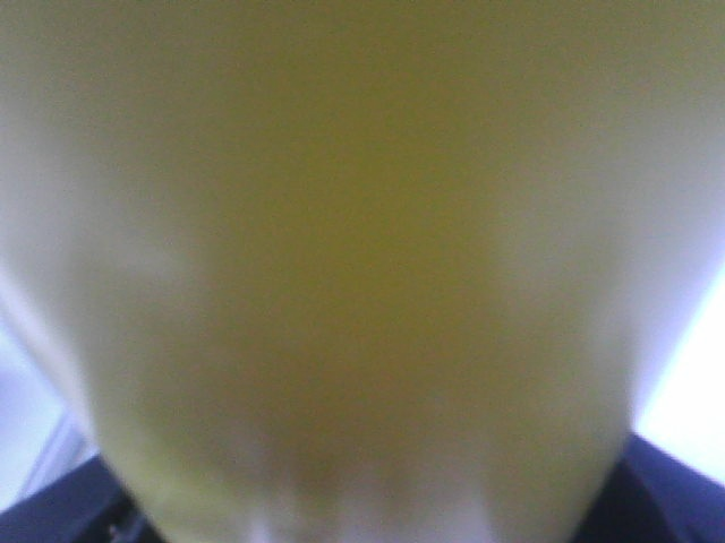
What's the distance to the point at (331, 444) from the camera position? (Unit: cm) 6.1 centimetres
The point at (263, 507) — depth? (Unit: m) 0.066 metres
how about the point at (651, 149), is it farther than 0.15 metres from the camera No
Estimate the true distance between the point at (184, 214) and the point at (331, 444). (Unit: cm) 3.0 centimetres
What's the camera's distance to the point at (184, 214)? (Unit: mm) 61 millimetres
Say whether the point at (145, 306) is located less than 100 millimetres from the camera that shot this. Yes
